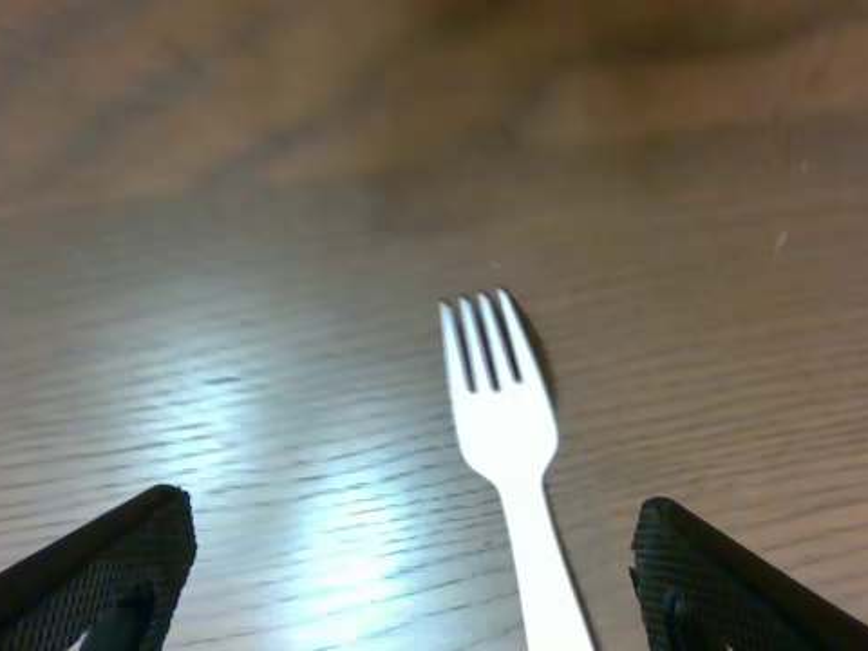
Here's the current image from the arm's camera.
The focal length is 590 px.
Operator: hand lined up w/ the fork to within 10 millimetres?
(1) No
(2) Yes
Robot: (1) No
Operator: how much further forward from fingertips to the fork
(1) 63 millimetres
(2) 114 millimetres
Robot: (1) 63 millimetres
